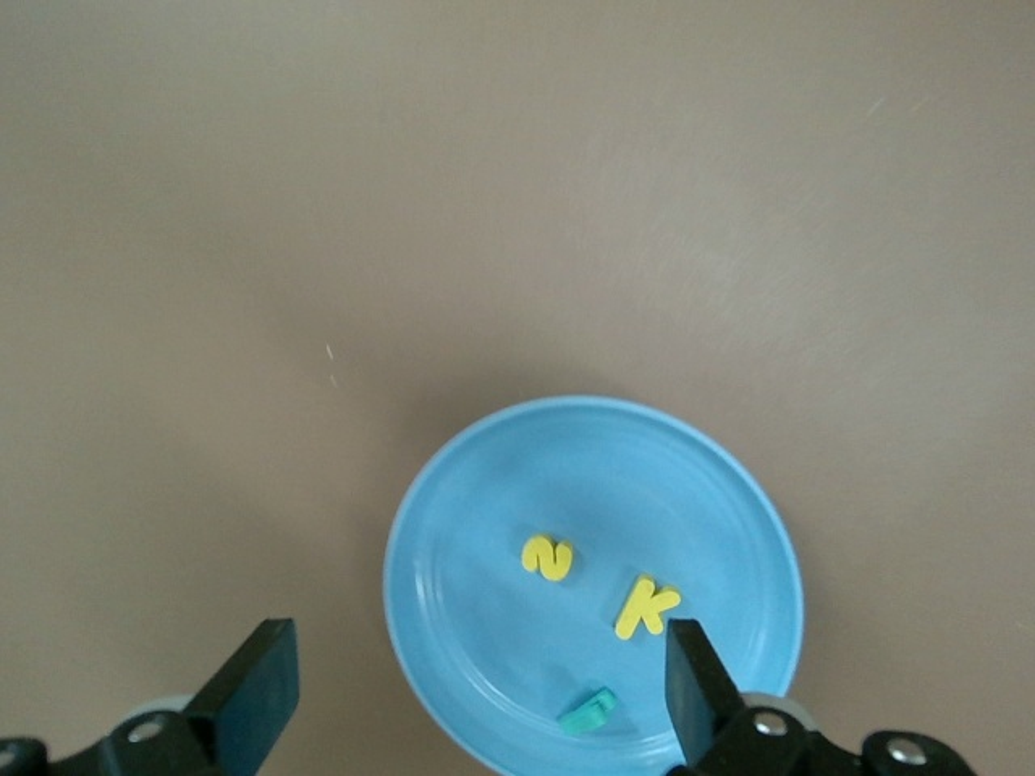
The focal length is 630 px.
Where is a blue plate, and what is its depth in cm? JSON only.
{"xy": [505, 647], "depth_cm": 32.1}
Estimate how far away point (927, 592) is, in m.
0.28
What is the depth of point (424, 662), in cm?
31.6
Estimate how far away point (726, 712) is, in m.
0.11
